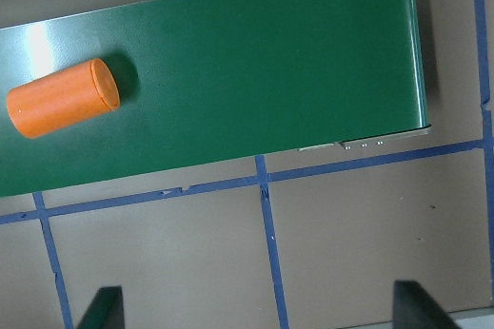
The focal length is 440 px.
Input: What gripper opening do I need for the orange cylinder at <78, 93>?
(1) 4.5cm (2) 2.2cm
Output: (1)
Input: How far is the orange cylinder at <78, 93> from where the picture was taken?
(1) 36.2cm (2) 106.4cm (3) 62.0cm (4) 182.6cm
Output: (1)
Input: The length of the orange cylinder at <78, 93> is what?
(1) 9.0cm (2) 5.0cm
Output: (1)
